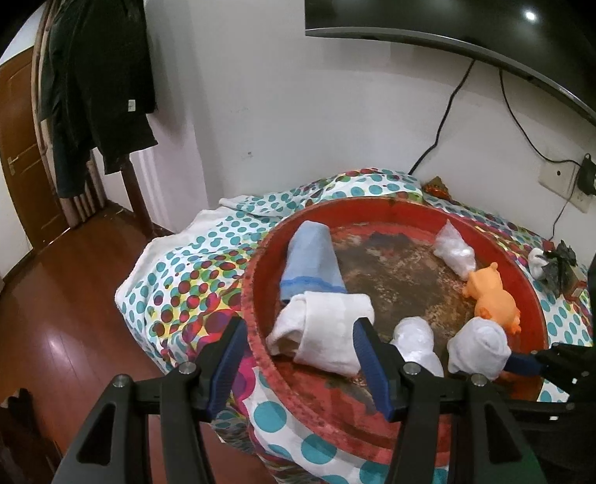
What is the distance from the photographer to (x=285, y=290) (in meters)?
0.199

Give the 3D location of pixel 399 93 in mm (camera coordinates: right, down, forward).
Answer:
(199, -299, 378)

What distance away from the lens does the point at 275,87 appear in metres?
0.502

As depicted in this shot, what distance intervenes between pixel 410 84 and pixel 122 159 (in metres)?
0.884

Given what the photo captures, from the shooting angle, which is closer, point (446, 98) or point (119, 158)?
point (446, 98)

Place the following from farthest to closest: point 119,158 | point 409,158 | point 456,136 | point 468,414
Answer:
point 119,158 > point 409,158 > point 456,136 > point 468,414

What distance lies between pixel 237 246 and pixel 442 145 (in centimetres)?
47.1

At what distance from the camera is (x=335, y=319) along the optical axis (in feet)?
0.501

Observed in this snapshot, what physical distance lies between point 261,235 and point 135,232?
134.9cm

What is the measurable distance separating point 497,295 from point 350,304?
15.7cm

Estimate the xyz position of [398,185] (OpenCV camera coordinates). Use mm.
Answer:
(182, -105, 399)

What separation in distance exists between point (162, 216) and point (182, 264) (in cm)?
97.3

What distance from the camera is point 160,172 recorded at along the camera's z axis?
38.36 inches

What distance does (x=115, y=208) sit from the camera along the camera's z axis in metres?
1.715

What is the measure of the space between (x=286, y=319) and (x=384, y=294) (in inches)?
4.84

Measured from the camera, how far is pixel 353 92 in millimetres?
426

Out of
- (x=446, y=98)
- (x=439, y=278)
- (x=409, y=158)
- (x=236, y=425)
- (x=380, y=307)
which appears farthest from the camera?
(x=409, y=158)

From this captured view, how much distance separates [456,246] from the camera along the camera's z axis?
24.2 centimetres

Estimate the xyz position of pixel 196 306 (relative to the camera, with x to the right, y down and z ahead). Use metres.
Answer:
(-0.164, 0.102, 0.352)

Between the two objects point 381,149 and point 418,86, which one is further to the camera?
point 381,149

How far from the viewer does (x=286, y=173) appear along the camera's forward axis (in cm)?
63.1

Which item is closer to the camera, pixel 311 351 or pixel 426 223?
pixel 311 351

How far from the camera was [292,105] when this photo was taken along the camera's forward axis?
51.2 cm
